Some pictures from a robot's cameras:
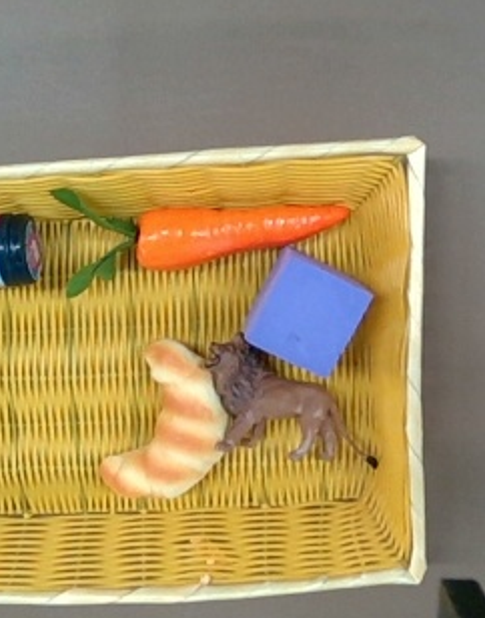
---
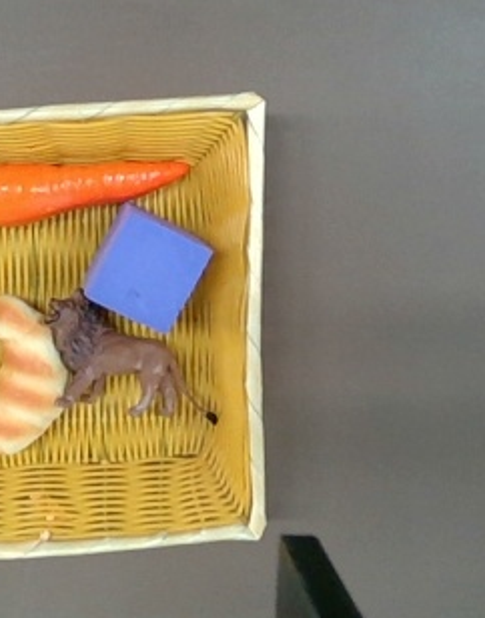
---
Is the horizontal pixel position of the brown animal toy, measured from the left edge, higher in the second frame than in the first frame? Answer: no
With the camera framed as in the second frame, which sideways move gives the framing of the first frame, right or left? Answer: left
